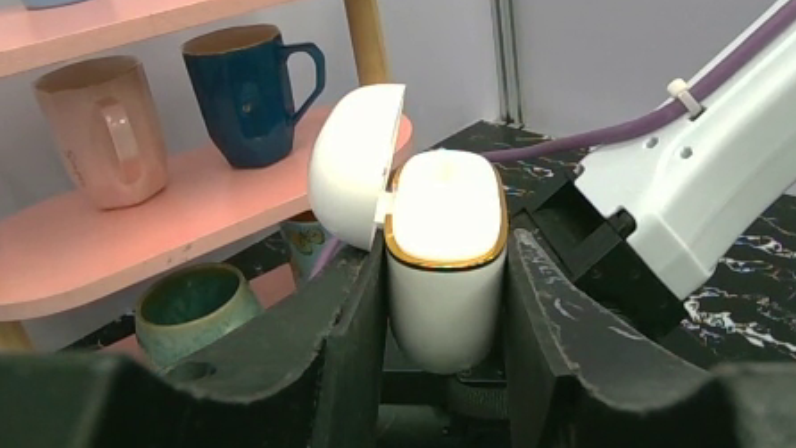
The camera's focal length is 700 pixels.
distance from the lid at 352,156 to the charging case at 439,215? 22 mm
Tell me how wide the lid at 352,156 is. 16 mm
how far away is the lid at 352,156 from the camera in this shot 135 mm
